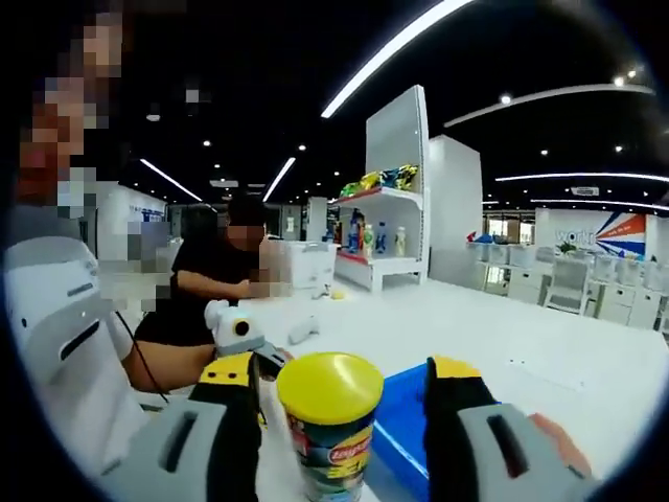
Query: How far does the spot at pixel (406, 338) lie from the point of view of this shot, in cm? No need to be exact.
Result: 60
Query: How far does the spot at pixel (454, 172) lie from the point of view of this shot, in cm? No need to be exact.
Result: 272
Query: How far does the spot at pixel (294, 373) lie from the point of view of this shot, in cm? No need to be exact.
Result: 14
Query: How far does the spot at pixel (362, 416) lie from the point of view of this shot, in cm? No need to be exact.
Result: 10
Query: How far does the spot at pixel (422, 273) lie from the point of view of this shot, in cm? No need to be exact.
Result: 125
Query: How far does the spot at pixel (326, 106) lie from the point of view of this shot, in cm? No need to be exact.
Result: 221
